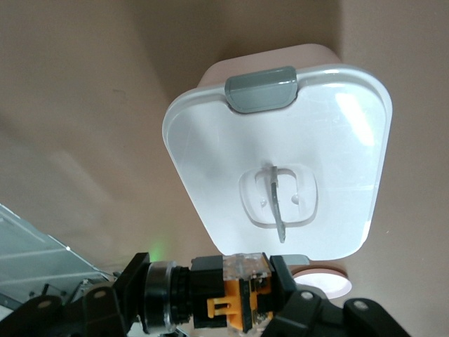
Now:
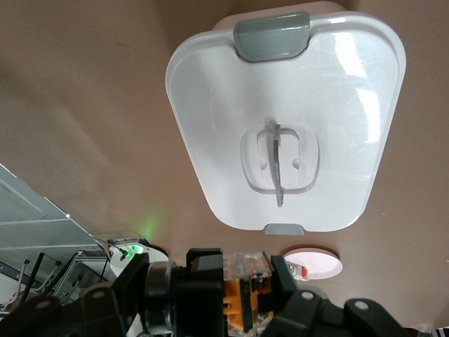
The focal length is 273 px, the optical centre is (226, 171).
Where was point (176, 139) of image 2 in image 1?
[175, 173]
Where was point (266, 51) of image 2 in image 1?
[258, 104]
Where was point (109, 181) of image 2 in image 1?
[111, 216]
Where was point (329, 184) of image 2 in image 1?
[329, 217]
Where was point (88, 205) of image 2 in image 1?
[92, 240]
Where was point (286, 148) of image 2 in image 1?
[284, 187]
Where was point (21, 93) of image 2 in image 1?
[22, 139]
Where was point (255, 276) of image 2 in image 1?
moved
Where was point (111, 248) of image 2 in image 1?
hidden
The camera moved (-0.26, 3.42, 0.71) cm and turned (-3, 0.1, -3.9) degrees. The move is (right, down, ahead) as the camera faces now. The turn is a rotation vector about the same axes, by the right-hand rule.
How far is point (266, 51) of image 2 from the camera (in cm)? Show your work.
Match in image 1: (258, 104)
Lens distortion: small
Corrected for the turn = (258, 104) rotated by (3, -0.1, 3.9) degrees = (263, 91)
Disparity in y = 91 - 51 = 40 px
Pixels from centre = 91 - 171 = -80 px
Depth = (focal length * move down - pixels from centre * move ahead) / disparity = (273 * 3.42 - (-80) * 0.71) / 40 = (933.66 - (-56.8)) / 40 = 990.46 / 40 = 24.8 cm
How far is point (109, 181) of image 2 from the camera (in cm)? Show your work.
Match in image 1: (111, 216)
Lens distortion: small
Corrected for the turn = (111, 216) rotated by (3, -0.1, 3.9) degrees = (109, 194)
Disparity in y = 194 - 181 = 13 px
Pixels from centre = 194 - 171 = 23 px
Depth = (focal length * move down - pixels from centre * move ahead) / disparity = (273 * 3.42 - 23 * 0.71) / 13 = (933.66 - 16.33) / 13 = 917.33 / 13 = 70.6 cm
